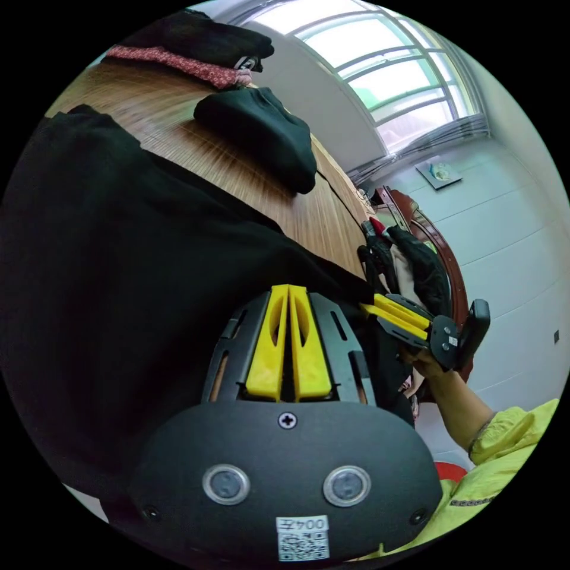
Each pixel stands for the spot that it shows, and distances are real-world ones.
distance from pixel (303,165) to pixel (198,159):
0.198 metres
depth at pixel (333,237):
0.437 metres
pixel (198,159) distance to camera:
0.160 metres
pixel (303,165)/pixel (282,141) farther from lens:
pixel (303,165)
